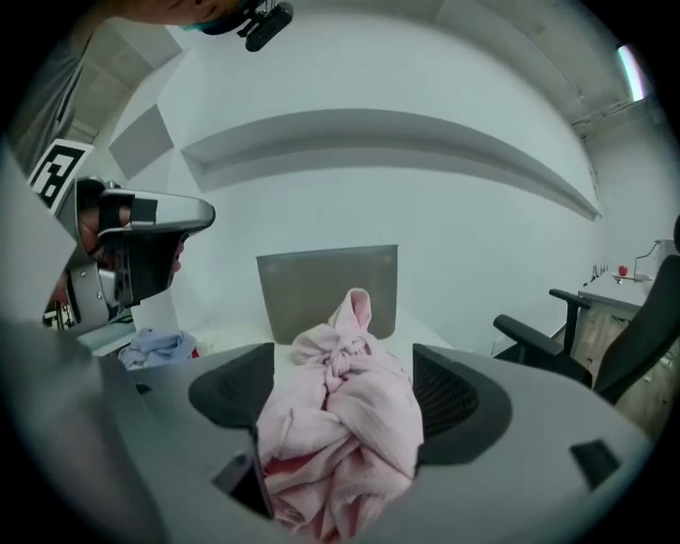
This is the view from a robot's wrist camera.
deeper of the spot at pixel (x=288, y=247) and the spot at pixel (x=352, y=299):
The spot at pixel (x=288, y=247).
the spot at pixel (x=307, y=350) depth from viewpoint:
25.6 cm.
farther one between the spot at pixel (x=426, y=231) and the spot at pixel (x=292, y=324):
The spot at pixel (x=426, y=231).
